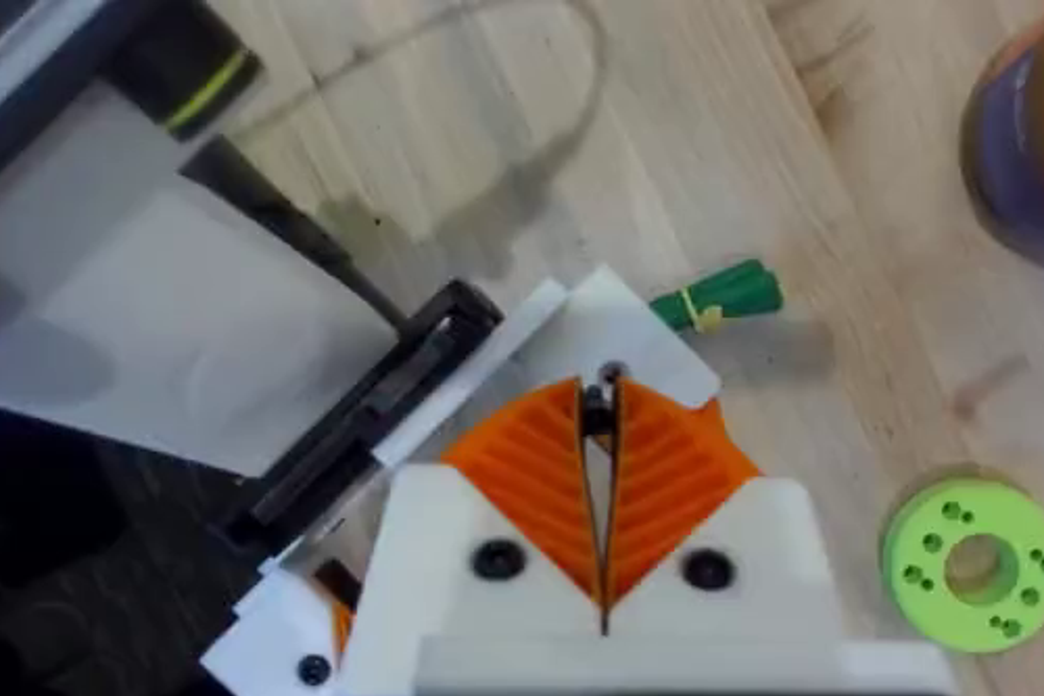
How far off is the green disc from whoever took this picture?

Roughly 39.1 cm from the viewpoint.

How far off is the bucket from whoever took this picture?

Roughly 33.6 cm from the viewpoint.

Quick check: width of the green disc?

About 9.2 cm, judging by the image.

